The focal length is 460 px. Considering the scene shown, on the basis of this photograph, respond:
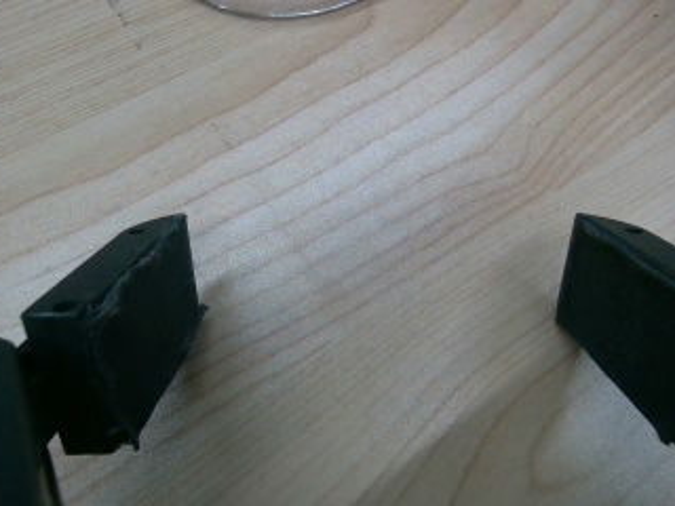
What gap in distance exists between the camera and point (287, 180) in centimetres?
11.6

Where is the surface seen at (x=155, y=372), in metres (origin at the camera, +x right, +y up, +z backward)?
(-0.030, -0.020, -0.077)

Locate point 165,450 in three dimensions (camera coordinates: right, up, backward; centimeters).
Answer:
(-3.4, -3.9, -9.1)

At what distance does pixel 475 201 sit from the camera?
0.113 m

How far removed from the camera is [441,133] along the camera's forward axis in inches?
4.79

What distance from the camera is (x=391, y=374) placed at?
0.315ft

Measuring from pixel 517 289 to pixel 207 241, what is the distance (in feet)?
0.239

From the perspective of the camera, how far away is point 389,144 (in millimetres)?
120

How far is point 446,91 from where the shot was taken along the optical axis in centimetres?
12.8

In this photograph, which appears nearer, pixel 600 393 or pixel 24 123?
pixel 600 393

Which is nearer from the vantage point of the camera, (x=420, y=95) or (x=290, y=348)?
(x=290, y=348)

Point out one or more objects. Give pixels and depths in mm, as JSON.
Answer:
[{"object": "light wooden table", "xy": [355, 159], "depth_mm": 118}]

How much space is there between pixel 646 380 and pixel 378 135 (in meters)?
0.081

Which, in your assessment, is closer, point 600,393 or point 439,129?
point 600,393

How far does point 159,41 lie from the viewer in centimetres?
13.5

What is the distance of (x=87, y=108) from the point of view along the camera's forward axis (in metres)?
0.125

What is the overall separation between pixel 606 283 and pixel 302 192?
0.227 ft

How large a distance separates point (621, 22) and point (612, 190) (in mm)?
64
